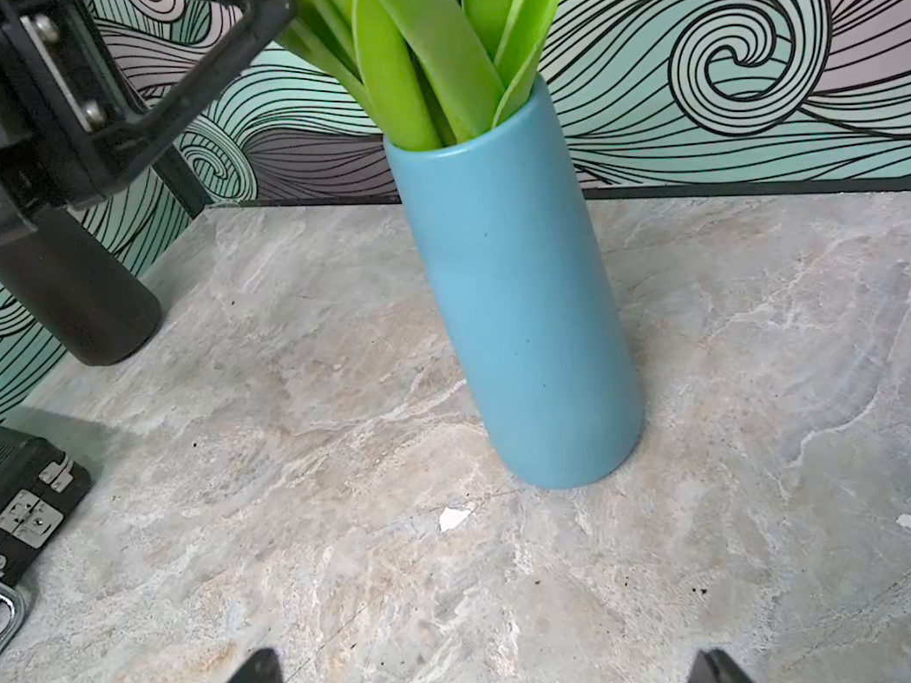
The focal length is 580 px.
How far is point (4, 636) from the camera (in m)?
0.428
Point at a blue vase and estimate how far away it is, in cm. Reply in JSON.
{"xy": [494, 199], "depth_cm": 23.7}
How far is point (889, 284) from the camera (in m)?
0.394
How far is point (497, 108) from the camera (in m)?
0.219
